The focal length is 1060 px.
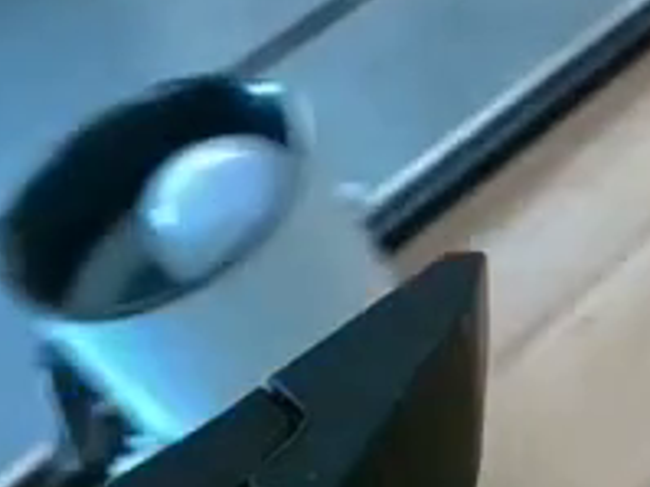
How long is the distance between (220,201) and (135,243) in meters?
0.048

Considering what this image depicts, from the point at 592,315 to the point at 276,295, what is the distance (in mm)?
212

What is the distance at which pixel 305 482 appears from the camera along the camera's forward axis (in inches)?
2.55

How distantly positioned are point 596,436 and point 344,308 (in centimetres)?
15.3

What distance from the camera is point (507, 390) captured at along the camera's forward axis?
1.656 feet

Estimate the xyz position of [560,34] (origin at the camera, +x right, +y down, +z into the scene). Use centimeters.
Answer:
(46.8, -41.7, 206.0)

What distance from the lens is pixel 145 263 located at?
1.305 feet

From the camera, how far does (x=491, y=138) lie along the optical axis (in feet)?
1.942

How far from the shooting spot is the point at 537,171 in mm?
584

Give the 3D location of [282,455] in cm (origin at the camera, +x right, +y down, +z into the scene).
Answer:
(-0.2, 1.3, 6.8)

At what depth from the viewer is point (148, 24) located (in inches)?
100.53

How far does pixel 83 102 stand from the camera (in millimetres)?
2445

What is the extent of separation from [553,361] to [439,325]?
0.433m

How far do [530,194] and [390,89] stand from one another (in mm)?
1570

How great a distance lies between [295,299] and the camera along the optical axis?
0.366 m

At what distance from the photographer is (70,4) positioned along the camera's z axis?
2.730m

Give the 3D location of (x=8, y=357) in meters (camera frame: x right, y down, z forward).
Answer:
(-0.528, 0.190, 2.051)
